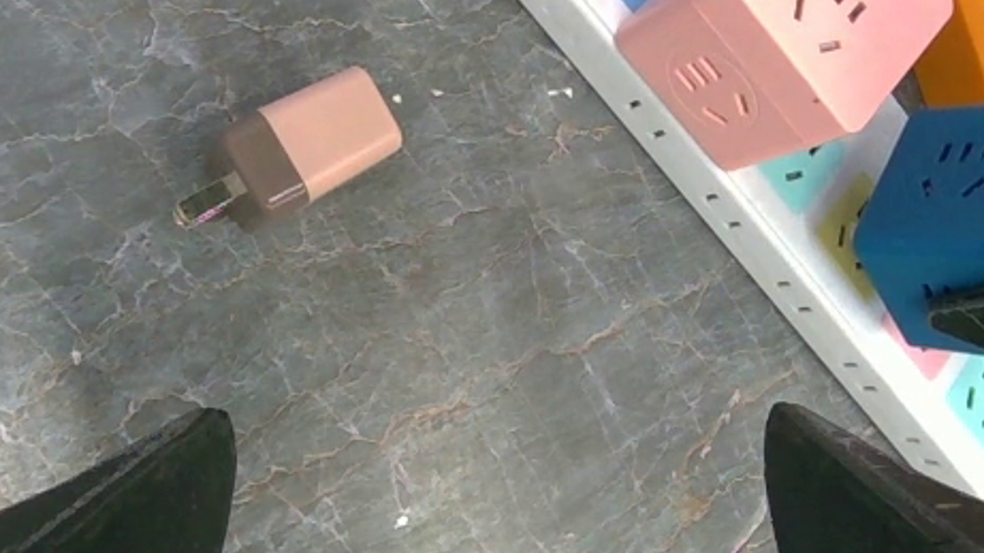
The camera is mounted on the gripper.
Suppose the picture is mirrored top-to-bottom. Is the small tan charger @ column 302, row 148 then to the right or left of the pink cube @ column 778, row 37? left
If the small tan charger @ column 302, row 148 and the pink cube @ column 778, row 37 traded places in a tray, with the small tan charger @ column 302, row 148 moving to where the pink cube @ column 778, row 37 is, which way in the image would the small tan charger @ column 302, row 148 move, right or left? right
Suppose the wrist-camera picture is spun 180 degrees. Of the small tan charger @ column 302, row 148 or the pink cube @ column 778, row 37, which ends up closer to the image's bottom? the pink cube
